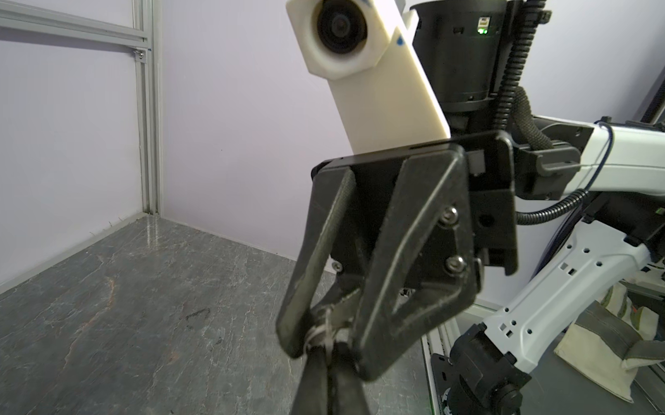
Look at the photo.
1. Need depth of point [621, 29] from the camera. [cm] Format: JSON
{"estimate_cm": 50.0}
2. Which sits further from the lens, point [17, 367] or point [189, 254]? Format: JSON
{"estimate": "point [189, 254]"}
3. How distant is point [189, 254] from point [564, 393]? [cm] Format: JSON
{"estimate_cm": 78.2}
